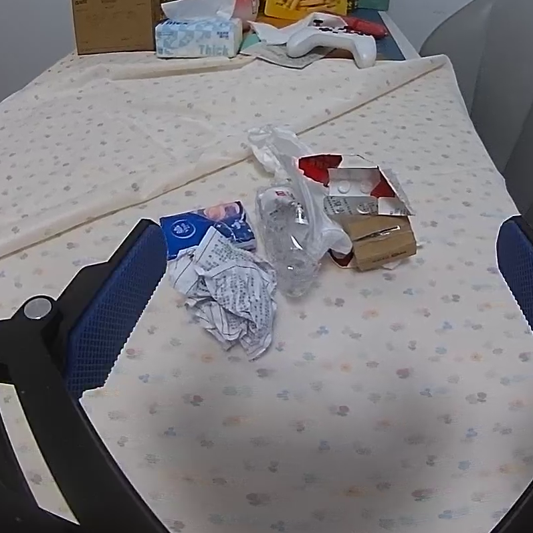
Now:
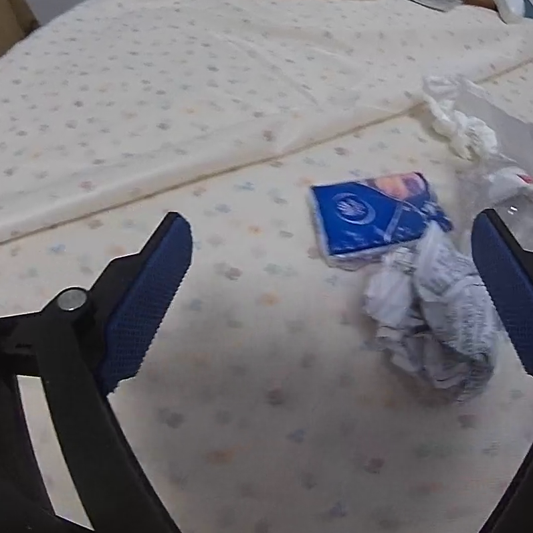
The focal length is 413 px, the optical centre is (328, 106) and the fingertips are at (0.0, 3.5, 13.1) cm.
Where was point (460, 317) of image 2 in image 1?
[229, 287]
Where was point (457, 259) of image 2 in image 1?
[232, 251]
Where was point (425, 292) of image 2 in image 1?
[201, 270]
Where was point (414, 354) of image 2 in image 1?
[208, 316]
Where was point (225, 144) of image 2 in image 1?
[105, 195]
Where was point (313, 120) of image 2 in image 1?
[167, 172]
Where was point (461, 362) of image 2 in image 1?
[240, 321]
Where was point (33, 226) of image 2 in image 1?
out of view
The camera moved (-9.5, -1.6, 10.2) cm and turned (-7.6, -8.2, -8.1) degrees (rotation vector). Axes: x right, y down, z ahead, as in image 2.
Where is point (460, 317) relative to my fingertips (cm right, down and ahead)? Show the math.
Same point in image 1: (229, 287)
Lens distortion: too large to triangulate
Depth by eye ≈ 15.0 cm
Right of the camera ≈ 5.5 cm
Down from the camera ≈ 8.8 cm
From the fingertips = (right, down, depth) − fingertips = (5.5, 8.8, 15.0) − (0.0, 3.5, 13.1) = (5.5, 5.3, 1.9) cm
Would the fingertips close on that exact spot? no
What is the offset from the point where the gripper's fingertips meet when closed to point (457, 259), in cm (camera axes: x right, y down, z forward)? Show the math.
Same point in image 1: (232, 251)
Lens distortion: too large to triangulate
Depth by eye ≈ 16.9 cm
Right of the camera ≈ 5.7 cm
Down from the camera ≈ 6.8 cm
From the fingertips = (right, down, depth) − fingertips = (5.7, 6.8, 16.9) − (0.0, 3.5, 13.1) = (5.7, 3.3, 3.8) cm
Would the fingertips close on that exact spot? no
